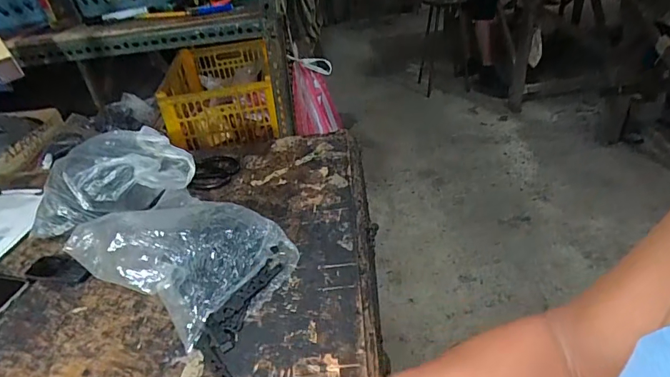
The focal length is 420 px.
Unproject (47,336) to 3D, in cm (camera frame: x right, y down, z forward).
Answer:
(-39.5, 20.4, 58.1)

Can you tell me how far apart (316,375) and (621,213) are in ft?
5.404

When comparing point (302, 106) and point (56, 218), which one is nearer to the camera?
point (56, 218)

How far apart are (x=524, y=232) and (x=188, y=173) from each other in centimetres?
139.9

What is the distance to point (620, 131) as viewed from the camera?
185.4 cm

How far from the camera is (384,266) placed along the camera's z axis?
1.621 metres

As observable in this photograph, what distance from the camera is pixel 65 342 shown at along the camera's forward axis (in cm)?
56.9

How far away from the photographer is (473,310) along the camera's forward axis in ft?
4.679

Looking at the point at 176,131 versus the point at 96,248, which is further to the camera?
the point at 176,131

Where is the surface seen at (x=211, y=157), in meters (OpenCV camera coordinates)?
(-0.267, -0.067, 0.910)

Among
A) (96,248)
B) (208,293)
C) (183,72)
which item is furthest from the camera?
(183,72)

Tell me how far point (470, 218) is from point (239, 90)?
1160mm

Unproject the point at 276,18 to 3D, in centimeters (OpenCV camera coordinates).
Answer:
(-11.8, -34.5, 85.6)

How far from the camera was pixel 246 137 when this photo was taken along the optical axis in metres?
1.140

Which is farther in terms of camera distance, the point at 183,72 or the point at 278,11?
the point at 183,72

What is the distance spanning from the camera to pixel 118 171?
0.701 metres

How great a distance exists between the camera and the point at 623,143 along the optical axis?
1.942m

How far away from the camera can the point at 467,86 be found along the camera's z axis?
2692 mm

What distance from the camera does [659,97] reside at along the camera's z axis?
184.7 cm

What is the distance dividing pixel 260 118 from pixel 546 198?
1327mm

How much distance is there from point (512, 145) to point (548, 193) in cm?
40.1

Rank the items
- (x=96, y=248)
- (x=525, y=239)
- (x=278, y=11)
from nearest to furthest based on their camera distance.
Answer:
(x=96, y=248) → (x=278, y=11) → (x=525, y=239)

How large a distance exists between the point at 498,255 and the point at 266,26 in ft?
3.916
